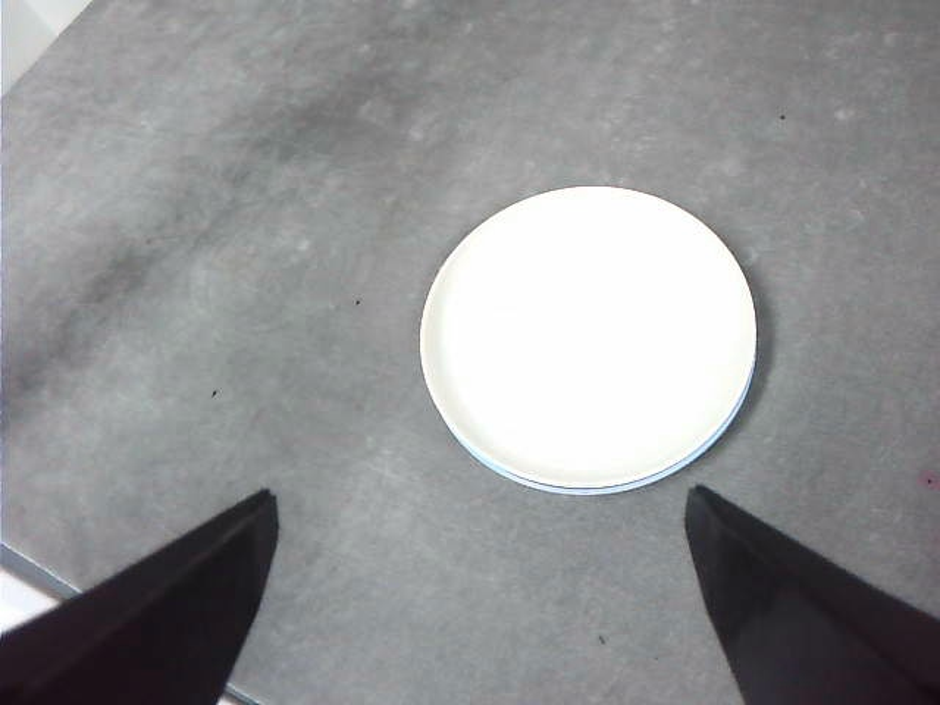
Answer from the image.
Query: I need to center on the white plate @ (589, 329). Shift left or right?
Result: right
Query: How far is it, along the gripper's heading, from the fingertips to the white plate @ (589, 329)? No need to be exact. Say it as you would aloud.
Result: thirty-one centimetres
